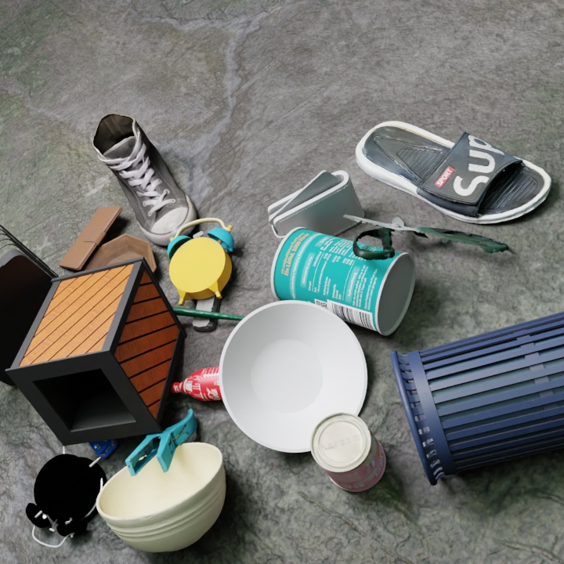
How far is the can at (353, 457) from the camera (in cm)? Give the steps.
Edges: (323, 420), (373, 486)
Real span across the view ~ 8.9 cm
Apparent span = sqrt((373 - 323)**2 + (486 - 420)**2) = 83 px
Focal length ~ 720 px
Depth = focal length * real span / apparent span = 720 * 8.9 / 83 = 77.2 cm
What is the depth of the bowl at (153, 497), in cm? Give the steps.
Edges: (97, 498), (225, 498)
Real span across the view ~ 14.6 cm
Apparent span = 225 - 97 = 128 px
Depth = focal length * real span / apparent span = 720 * 14.6 / 128 = 82.1 cm
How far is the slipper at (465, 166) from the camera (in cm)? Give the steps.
Edges: (368, 130), (536, 208)
Real span across the view ~ 24.0 cm
Apparent span = sqrt((536 - 368)**2 + (208 - 130)**2) = 185 px
Depth = focal length * real span / apparent span = 720 * 24.0 / 185 = 93.4 cm
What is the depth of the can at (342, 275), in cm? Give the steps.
Edges: (273, 257), (411, 299)
Real span across the view ~ 17.5 cm
Apparent span = sqrt((411 - 273)**2 + (299 - 257)**2) = 144 px
Depth = focal length * real span / apparent span = 720 * 17.5 / 144 = 87.5 cm
